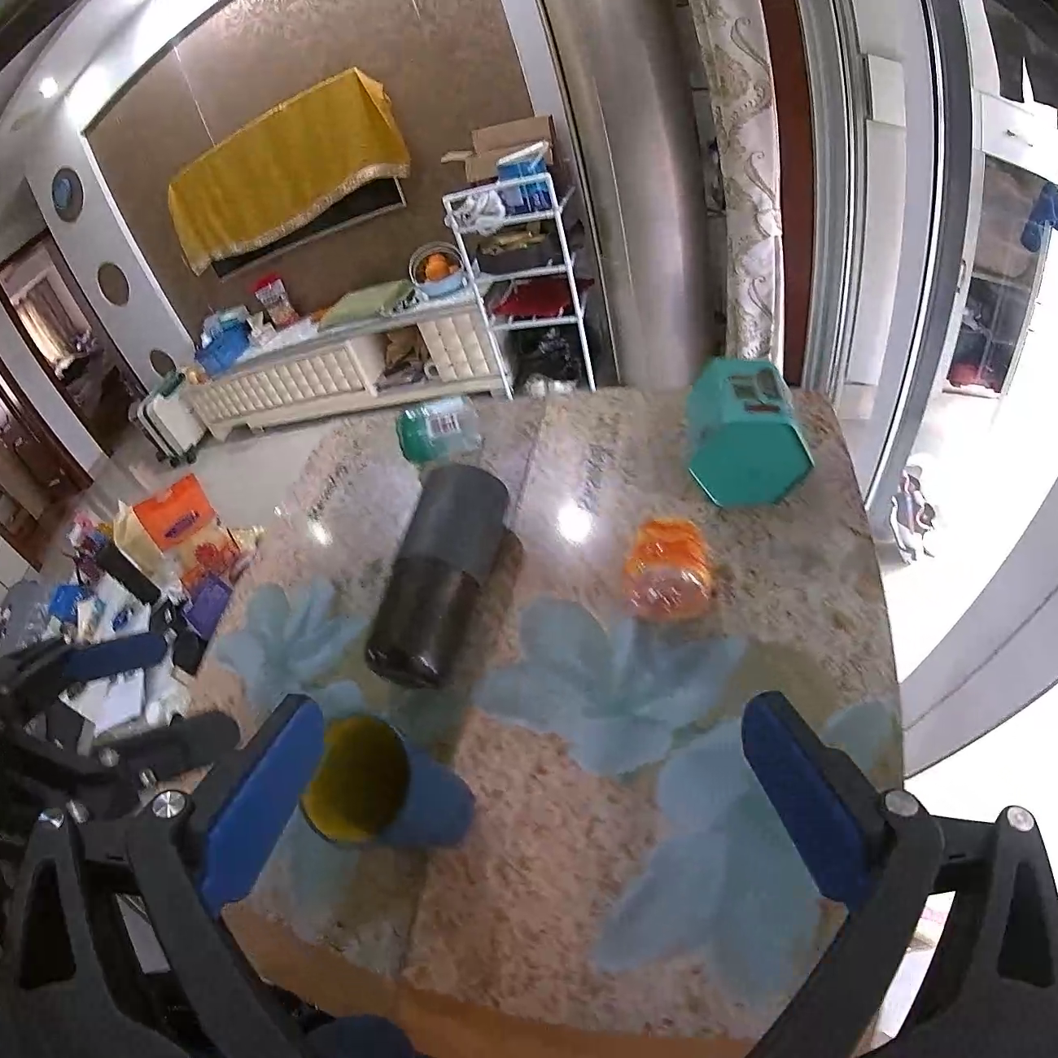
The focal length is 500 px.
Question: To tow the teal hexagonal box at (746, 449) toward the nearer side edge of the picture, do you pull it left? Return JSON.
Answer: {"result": "no"}

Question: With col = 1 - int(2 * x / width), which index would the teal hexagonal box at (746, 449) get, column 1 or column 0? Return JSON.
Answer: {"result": "column 0"}

